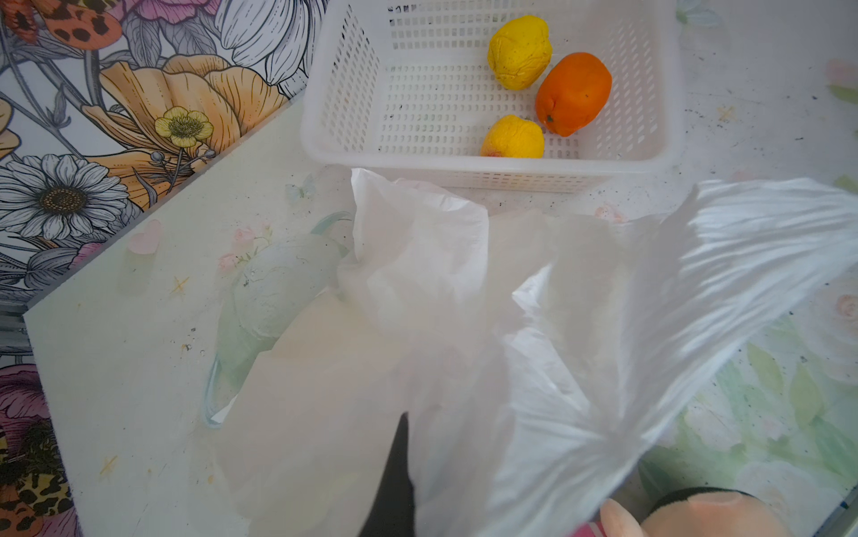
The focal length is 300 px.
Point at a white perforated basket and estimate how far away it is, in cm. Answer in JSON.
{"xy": [406, 99], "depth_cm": 42.4}
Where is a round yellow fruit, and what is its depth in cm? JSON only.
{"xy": [519, 45], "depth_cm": 35.0}
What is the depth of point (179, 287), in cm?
39.8
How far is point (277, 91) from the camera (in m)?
0.465
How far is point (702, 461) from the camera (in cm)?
27.4
